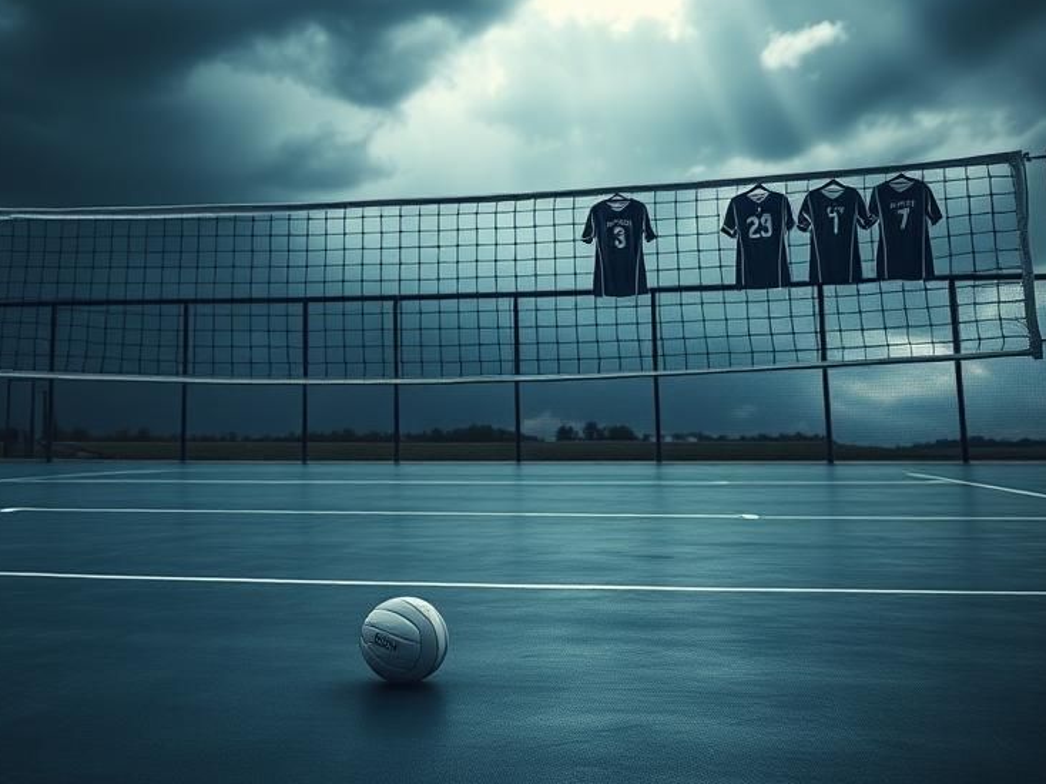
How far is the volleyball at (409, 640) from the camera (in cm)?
289.8
